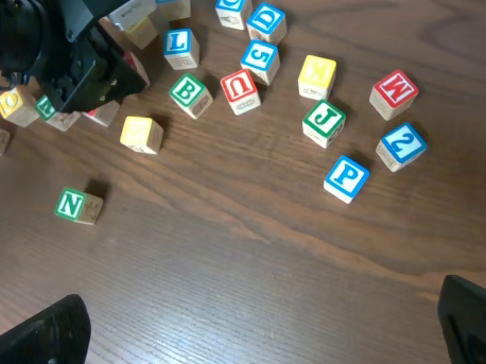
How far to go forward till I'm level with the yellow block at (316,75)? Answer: 27.8 cm
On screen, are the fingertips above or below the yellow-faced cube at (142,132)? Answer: Below
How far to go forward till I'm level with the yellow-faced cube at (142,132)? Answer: 27.3 cm
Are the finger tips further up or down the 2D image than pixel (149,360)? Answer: Up
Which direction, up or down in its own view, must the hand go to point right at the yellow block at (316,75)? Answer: Up
